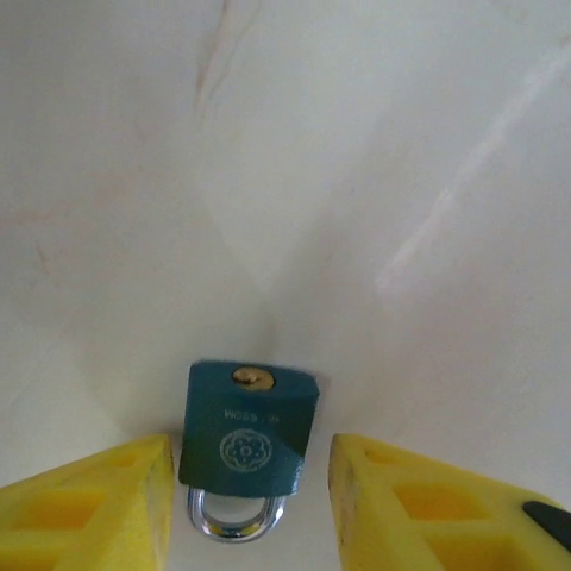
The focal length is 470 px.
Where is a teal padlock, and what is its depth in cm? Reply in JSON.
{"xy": [250, 426], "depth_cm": 8.6}
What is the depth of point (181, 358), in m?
0.093
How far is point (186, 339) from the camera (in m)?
0.092
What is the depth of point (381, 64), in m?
0.076
